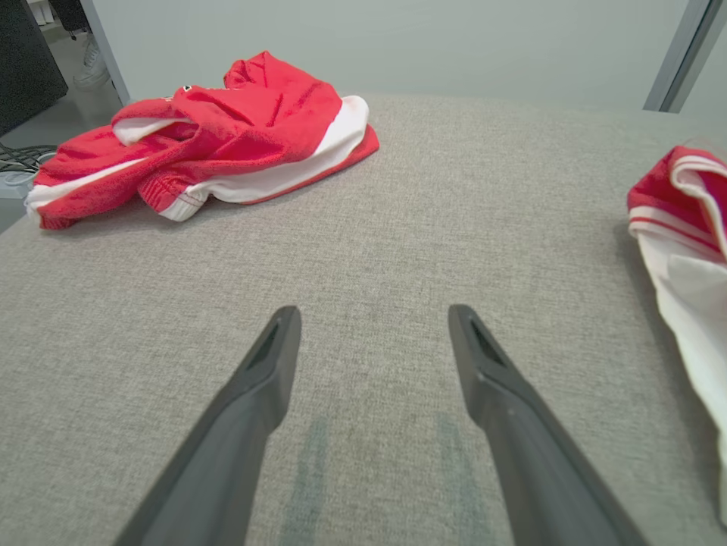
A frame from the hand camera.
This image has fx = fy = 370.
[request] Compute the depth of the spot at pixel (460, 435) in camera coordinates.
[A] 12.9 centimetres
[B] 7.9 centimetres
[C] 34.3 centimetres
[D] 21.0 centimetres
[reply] [A] 12.9 centimetres
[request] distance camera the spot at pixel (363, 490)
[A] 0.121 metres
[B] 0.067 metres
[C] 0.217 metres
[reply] [A] 0.121 metres
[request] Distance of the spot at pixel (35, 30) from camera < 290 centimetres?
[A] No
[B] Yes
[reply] [B] Yes
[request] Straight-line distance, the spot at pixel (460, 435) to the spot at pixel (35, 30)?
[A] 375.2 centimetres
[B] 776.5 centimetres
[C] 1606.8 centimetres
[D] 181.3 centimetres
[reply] [D] 181.3 centimetres
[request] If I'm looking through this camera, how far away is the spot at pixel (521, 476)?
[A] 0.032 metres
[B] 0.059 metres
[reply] [B] 0.059 metres
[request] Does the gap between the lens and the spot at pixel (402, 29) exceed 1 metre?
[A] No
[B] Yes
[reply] [A] No
